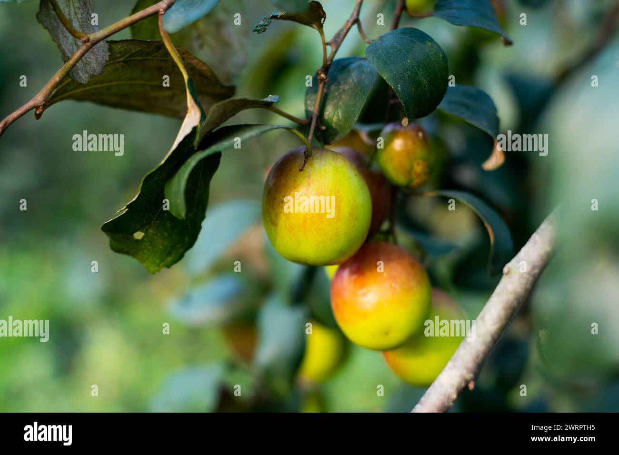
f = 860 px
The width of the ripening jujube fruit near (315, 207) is 3.1 cm.
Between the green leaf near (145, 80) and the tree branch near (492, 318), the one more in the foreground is the tree branch.
